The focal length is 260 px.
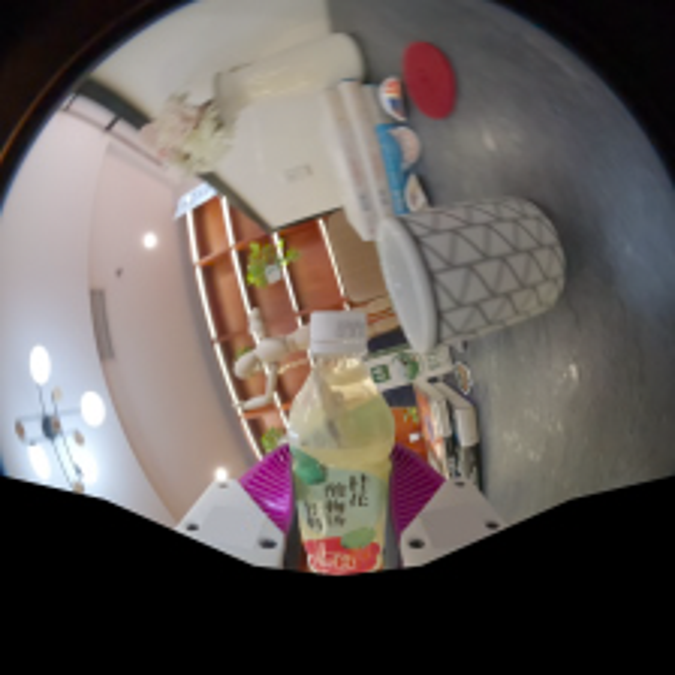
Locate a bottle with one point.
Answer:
[348,453]

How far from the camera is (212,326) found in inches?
92.09

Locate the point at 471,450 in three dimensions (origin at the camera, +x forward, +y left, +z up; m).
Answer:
(0.311, -0.186, -0.161)

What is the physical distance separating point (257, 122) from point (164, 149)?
0.285 metres

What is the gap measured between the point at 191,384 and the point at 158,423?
1.874 ft

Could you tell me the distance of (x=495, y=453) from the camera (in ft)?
0.847

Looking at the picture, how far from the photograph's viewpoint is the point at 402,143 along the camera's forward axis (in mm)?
247

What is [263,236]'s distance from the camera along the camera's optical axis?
221.3 centimetres

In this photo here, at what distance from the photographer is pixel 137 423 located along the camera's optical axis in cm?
132.2

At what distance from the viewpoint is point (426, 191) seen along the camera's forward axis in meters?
0.262

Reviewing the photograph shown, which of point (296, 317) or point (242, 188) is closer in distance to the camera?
point (242, 188)

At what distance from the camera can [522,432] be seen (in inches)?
7.35

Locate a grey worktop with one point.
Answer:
[574, 152]

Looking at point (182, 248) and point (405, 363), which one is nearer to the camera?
point (405, 363)

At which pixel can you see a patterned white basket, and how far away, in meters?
[483,254], 0.100 meters

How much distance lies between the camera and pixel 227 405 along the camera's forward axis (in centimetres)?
243.5

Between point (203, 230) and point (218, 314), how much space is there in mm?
953

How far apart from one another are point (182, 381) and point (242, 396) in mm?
743

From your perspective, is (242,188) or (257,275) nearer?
(242,188)

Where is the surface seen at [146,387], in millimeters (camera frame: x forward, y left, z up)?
(1525, 1426, -379)
